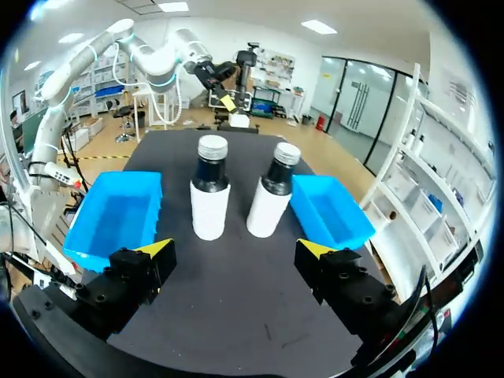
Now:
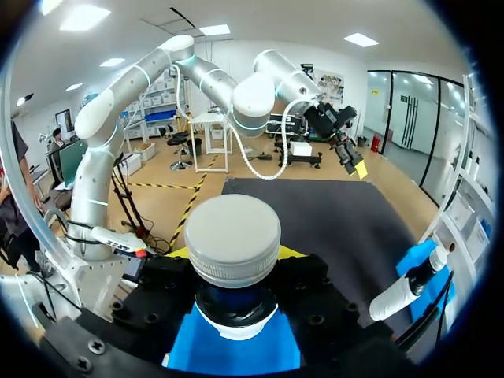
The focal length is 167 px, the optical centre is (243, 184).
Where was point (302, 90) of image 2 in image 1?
[191, 54]
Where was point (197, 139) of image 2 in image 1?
[141, 112]
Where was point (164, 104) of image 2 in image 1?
[114, 79]
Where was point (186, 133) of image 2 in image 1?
[131, 106]
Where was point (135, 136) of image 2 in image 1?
[85, 113]
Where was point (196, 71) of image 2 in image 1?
[130, 47]
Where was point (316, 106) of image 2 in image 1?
[199, 64]
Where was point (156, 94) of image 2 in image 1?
[107, 69]
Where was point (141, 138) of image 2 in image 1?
[90, 115]
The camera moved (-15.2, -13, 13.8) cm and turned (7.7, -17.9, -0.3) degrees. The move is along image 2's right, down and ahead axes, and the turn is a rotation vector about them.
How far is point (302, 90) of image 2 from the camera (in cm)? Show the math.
Match in image 1: (191, 54)
Lens distortion: too large to triangulate
Depth by eye ≈ 30.6 cm
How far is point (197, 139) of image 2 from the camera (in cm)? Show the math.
Match in image 1: (141, 112)
Lens distortion: too large to triangulate
Depth by eye ≈ 266.2 cm
